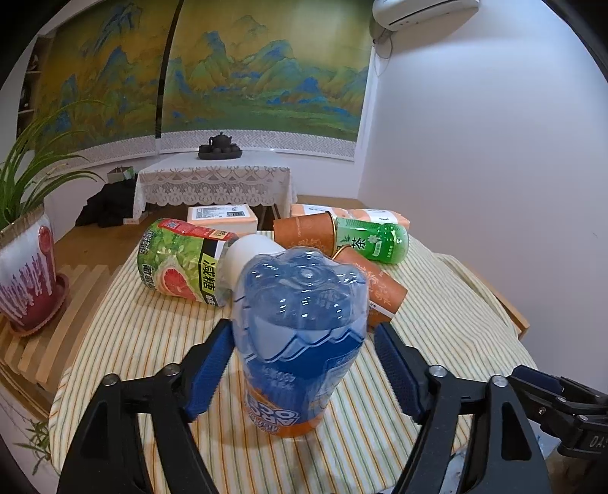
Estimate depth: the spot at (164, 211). 114.1cm
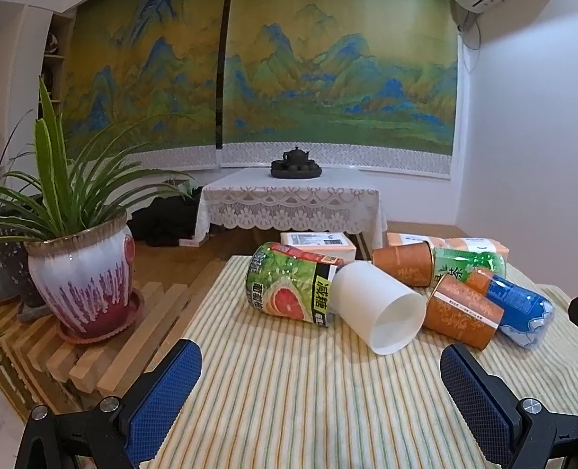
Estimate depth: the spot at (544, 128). 81.8cm
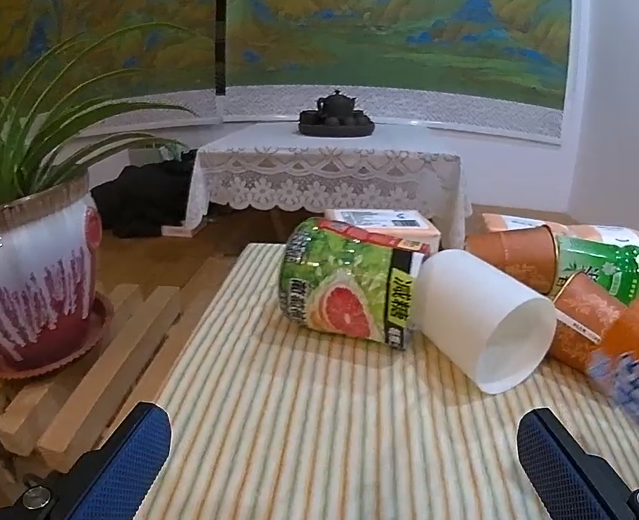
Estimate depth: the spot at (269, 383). 27.6cm
